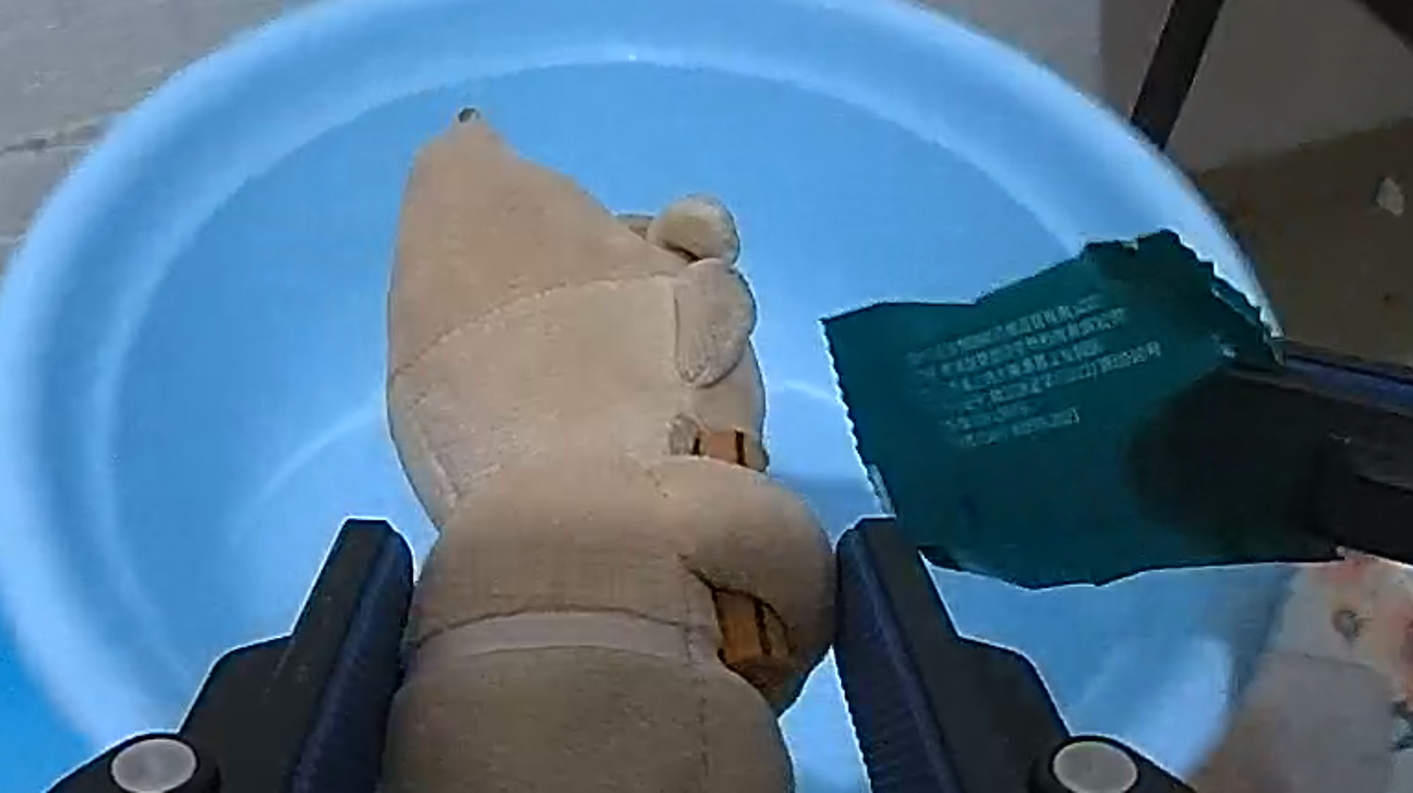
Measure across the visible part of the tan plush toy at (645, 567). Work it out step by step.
True span ≈ 4.2 cm
Opposite edges: (428, 559), (830, 574)
Apparent span = sqrt((830 - 428)^2 + (574 - 559)^2) = 402 px
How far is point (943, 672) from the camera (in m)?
0.090
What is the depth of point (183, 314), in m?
0.244
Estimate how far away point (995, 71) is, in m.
0.272
